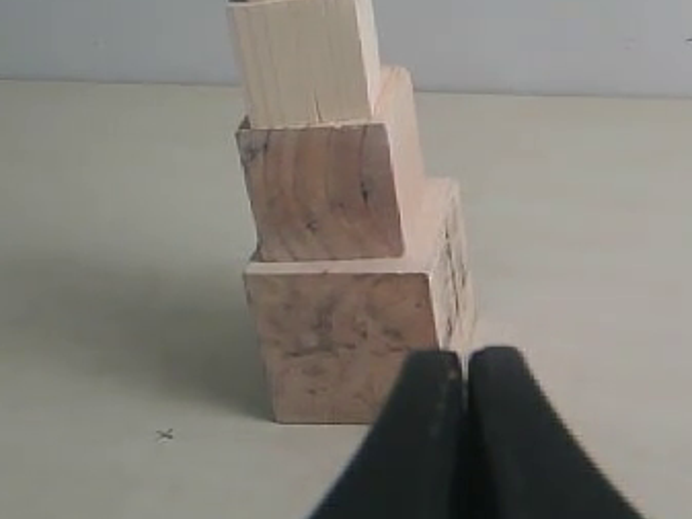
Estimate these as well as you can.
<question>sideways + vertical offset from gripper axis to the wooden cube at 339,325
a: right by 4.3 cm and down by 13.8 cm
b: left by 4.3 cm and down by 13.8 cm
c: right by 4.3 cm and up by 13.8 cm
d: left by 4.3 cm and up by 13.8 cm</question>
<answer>b</answer>
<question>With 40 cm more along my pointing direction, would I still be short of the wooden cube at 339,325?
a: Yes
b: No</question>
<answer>b</answer>
